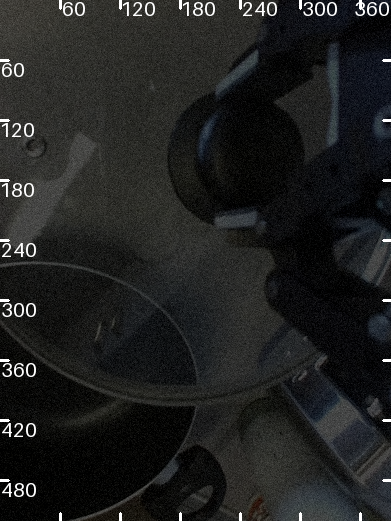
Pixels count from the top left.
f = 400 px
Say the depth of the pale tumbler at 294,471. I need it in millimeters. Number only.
394

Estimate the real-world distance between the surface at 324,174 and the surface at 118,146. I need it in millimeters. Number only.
305

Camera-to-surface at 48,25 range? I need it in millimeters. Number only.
315

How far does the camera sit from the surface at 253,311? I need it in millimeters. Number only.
451

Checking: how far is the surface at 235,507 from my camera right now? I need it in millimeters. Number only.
554

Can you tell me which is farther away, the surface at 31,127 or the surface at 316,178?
surface at 31,127

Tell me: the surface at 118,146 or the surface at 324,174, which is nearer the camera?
surface at 324,174

